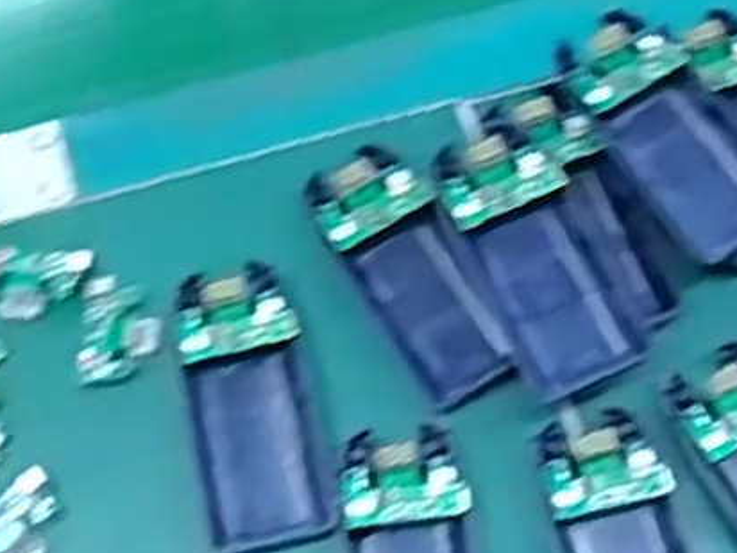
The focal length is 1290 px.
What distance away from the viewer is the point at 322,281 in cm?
47.5

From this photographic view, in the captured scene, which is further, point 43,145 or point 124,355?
point 43,145

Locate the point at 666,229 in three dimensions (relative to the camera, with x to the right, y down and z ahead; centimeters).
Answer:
(10.9, -1.7, 46.7)

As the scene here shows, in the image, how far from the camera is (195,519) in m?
0.449

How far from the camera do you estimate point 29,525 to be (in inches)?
17.98

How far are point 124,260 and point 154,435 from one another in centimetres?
7.1

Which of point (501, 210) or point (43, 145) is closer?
point (501, 210)

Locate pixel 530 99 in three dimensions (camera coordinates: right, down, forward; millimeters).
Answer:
(62, -68, 493)

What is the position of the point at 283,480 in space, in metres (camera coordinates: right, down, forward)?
(-0.029, 0.070, 0.445)

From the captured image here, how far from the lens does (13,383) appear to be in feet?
1.569

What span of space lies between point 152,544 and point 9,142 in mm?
176

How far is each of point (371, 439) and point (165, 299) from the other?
96 millimetres

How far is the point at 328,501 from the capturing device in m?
0.441

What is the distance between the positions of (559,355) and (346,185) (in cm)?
10.4

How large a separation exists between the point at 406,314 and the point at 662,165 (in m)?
0.110

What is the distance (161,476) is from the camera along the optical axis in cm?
45.6

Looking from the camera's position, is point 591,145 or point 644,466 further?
point 591,145

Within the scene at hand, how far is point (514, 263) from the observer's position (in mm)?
464

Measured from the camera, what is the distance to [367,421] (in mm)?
455

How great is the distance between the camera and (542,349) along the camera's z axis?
17.51 inches

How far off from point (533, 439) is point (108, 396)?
0.155 metres
